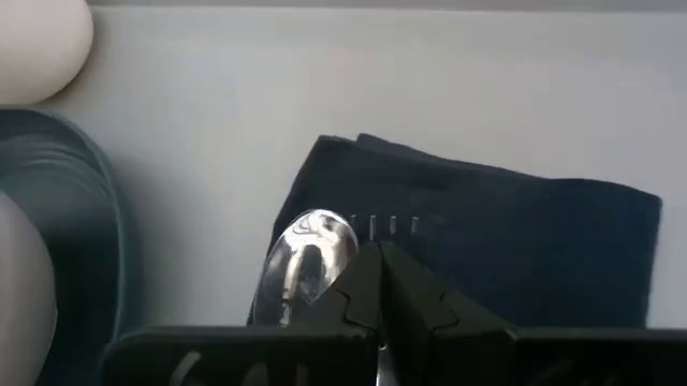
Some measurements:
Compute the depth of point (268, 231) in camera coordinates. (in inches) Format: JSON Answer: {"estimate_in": 5.8}
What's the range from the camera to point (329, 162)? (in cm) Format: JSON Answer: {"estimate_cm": 12.9}
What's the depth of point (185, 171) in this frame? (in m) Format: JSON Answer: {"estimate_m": 0.168}
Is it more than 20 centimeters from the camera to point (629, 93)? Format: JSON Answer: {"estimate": false}
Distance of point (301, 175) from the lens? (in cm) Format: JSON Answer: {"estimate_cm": 12.8}
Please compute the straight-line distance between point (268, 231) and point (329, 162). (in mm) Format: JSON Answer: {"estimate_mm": 42}
